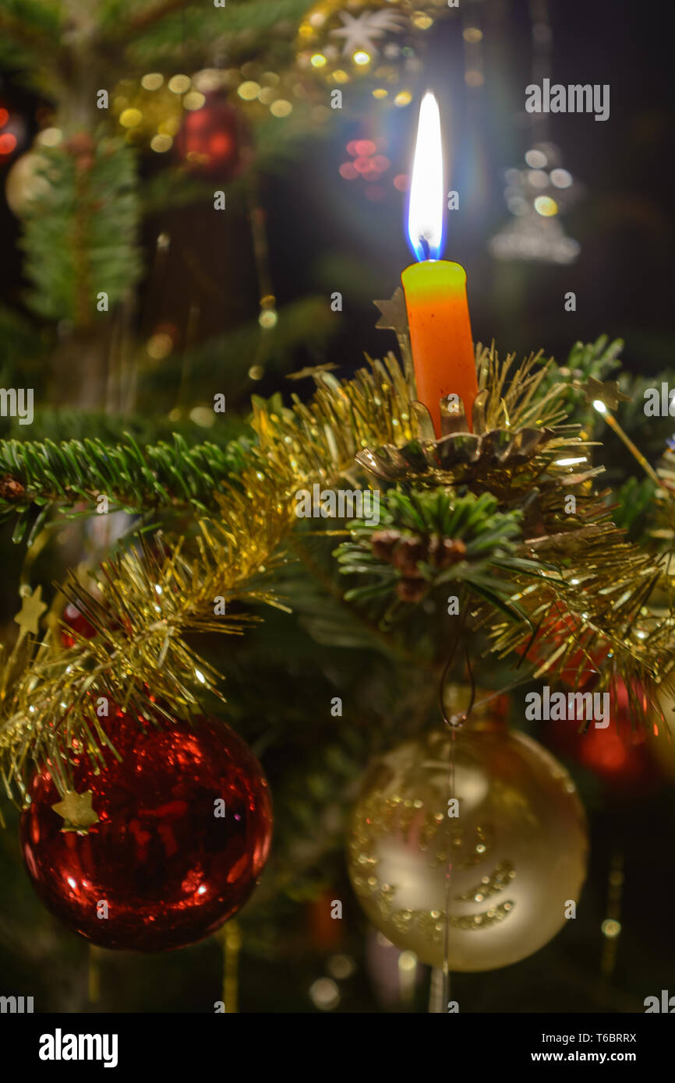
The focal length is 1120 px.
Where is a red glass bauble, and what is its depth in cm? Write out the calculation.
Position in the image: (153, 836)
Endpoints: (49, 908), (257, 763)
Size in pixels = sqrt((257 - 49)**2 + (908 - 763)**2) = 254 px
Actual size ~ 6.3 cm
Distance = focal length * actual size / size in pixels = 1120 * 6.3 / 254 = 27.8 cm
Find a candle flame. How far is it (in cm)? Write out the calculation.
Position in the image: (427, 184)
Endpoints: (425, 258), (429, 91)
Size in pixels = sqrt((429 - 425)**2 + (258 - 91)**2) = 167 px
Actual size ~ 4.1 cm
Distance = focal length * actual size / size in pixels = 1120 * 4.1 / 167 = 27.5 cm
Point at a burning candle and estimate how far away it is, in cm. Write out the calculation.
Position in the image: (436, 282)
Endpoints: (424, 97), (440, 435)
Size in pixels = sqrt((440 - 424)**2 + (435 - 97)**2) = 338 px
Actual size ~ 7.6 cm
Distance = focal length * actual size / size in pixels = 1120 * 7.6 / 338 = 25.2 cm
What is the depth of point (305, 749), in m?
0.41
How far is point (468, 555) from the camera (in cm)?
21.6
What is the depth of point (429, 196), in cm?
27.6
